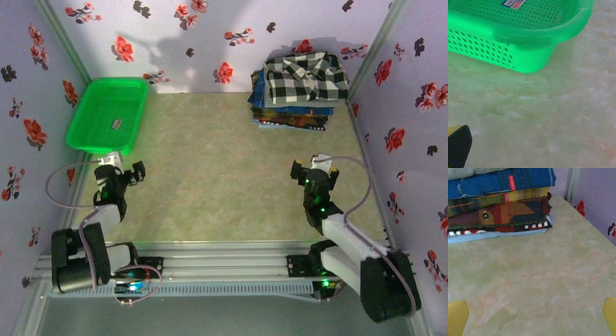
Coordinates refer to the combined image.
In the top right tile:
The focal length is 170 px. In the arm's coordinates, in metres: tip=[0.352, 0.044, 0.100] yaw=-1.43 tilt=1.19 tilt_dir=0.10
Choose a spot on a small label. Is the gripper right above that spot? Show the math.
Small label: at (514, 0)
Spot straight below the gripper: (540, 157)
Error right in the image ≈ -0.065 m
Error up in the image ≈ 0.269 m
Image right, in the arm's axes = (cos(yaw), sin(yaw)) = (cos(-1.43), sin(-1.43)) = (0.140, -0.990)
Image up, in the arm's axes = (-sin(yaw), cos(yaw)) = (0.990, 0.140)
Move = error right * image right + error up * image up = -0.065 * (0.140, -0.990) + 0.269 * (0.990, 0.140) = (0.257, 0.102) m
Goal = tip + move = (0.352, 0.044) + (0.257, 0.102) = (0.609, 0.146) m
Length of the move = sqrt(0.257^2 + 0.102^2) = 0.277 m
Lined up (within 0.02 m)? 0.277 >= 0.02, so no
